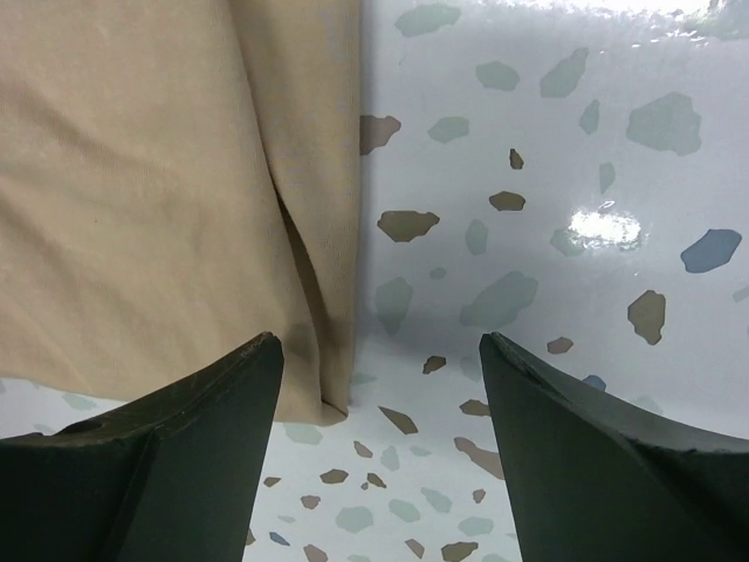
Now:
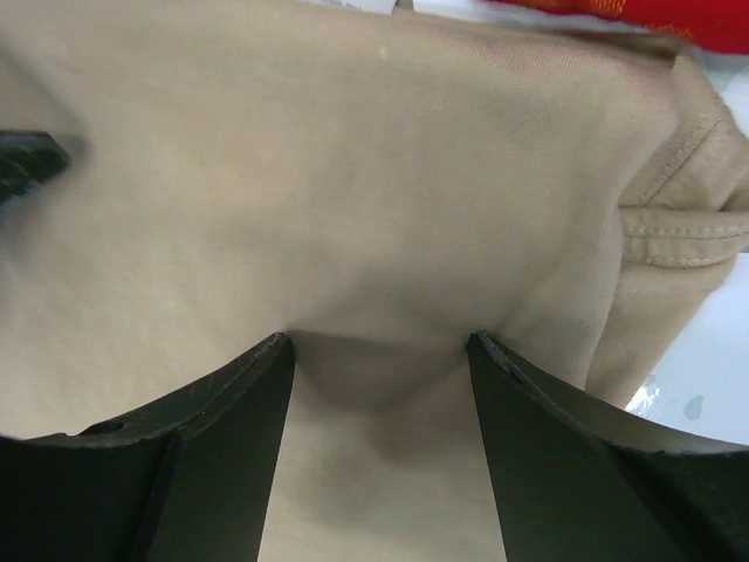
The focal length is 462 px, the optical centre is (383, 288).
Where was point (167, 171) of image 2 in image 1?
out of view
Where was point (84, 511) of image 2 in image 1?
on the gripper
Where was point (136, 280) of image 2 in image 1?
out of view
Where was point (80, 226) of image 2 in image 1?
out of view
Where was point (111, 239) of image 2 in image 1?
out of view
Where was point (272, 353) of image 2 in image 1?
on the gripper
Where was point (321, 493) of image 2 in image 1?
out of view
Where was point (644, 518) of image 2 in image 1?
on the gripper
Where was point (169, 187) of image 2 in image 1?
out of view
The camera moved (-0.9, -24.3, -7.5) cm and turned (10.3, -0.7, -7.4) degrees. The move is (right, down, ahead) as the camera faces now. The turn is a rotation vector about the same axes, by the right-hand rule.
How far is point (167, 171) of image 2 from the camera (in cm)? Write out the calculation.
In image 1: out of view, so can't triangulate
Depth by eye ≈ 14.8 cm
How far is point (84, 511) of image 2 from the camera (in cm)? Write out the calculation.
In image 1: it moves with the camera, so can't triangulate
Depth by eye ≈ 5.2 cm
